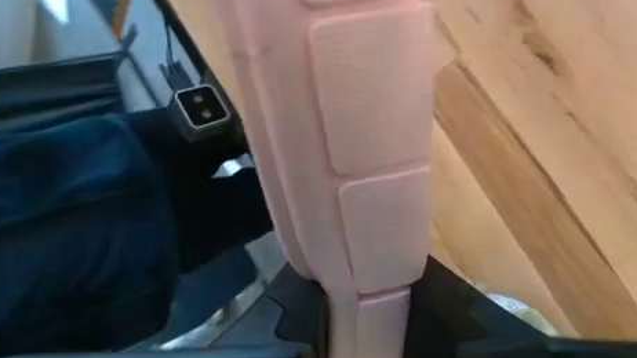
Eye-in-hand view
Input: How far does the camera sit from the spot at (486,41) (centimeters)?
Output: About 27.4 centimeters.
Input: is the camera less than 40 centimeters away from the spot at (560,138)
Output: Yes.
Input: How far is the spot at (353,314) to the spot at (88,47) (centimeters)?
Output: About 305.4 centimeters.
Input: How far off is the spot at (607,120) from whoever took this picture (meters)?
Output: About 0.244 meters.
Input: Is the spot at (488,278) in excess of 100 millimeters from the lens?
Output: Yes.
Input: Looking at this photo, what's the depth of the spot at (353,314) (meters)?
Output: About 0.085 meters.
